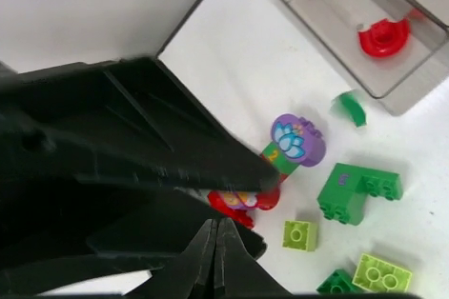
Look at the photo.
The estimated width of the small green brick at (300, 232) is 0.03 meters.
